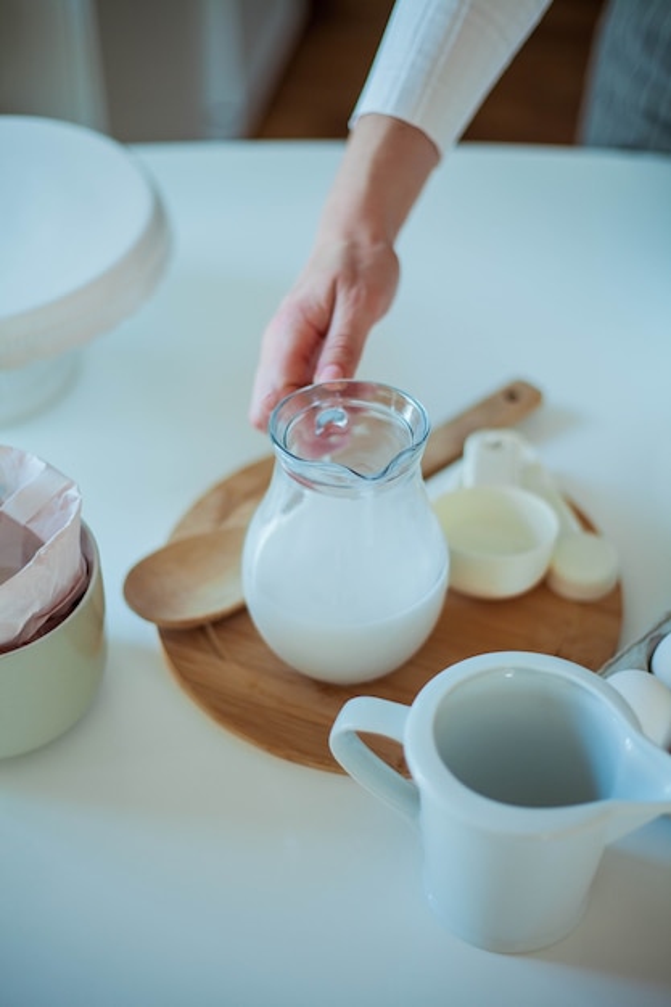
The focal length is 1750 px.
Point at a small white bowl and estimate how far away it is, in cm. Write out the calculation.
Position in the image: (496, 539)
Endpoints: (441, 496), (543, 576)
Size in pixels = sqrt((543 - 441)**2 + (576 - 496)**2) = 130 px
Actual size ~ 7.9 cm
Distance from the camera = focal length * actual size / size in pixels = 1750 * 7.9 / 130 = 106.3 cm
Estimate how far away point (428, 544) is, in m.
0.962
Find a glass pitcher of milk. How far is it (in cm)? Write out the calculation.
Position in the image: (346, 533)
Endpoints: (340, 681), (349, 382)
Size in pixels = sqrt((349 - 340)**2 + (681 - 382)**2) = 299 px
Actual size ~ 16.3 cm
Distance from the camera = focal length * actual size / size in pixels = 1750 * 16.3 / 299 = 95.4 cm
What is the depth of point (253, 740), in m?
0.970
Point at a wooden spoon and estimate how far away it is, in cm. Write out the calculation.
Position in the image: (218, 552)
Endpoints: (131, 604), (533, 388)
Size in pixels = sqrt((533 - 131)**2 + (604 - 388)**2) = 456 px
Actual size ~ 27.5 cm
Distance from the camera = focal length * actual size / size in pixels = 1750 * 27.5 / 456 = 105.5 cm
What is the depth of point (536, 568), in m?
1.038
